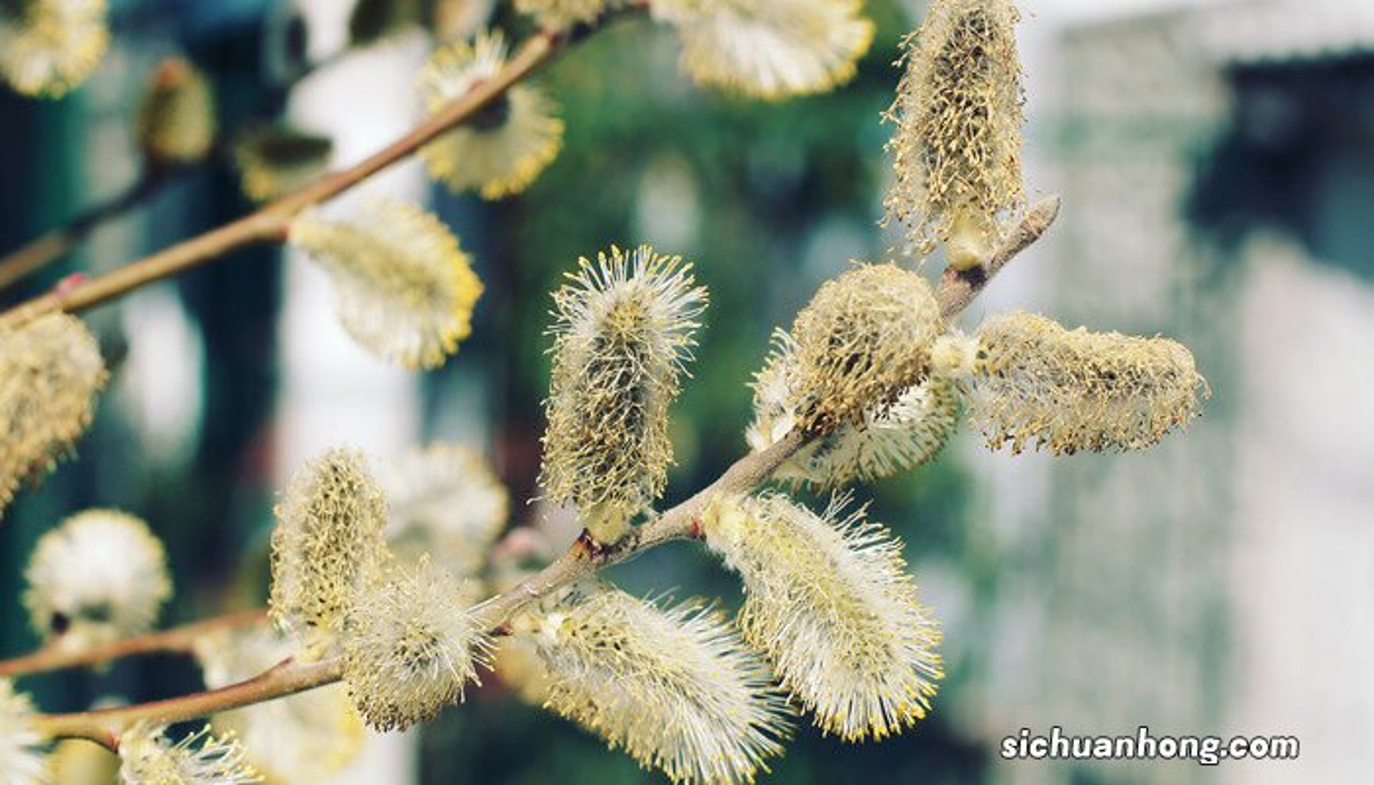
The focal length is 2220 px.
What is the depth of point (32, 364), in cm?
29.2
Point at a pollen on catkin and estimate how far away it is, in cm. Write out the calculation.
Position in the image: (617, 383)
Opposite edges: (593, 536), (644, 246)
Span in the image = sqrt((644 - 593)**2 + (536 - 246)**2) = 294 px
Real span ~ 3.5 cm
Depth = focal length * real span / span in the image = 2220 * 3.5 / 294 = 26.4 cm
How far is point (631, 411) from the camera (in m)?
0.262
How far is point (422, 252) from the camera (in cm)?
33.6
